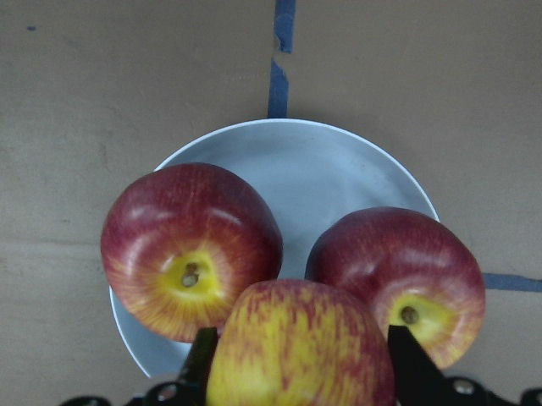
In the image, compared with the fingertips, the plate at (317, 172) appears higher.
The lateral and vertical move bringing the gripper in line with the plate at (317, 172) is 11 millimeters right and 69 millimeters up.
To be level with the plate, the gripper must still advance 57 millimeters.
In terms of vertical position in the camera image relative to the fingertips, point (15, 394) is further down.
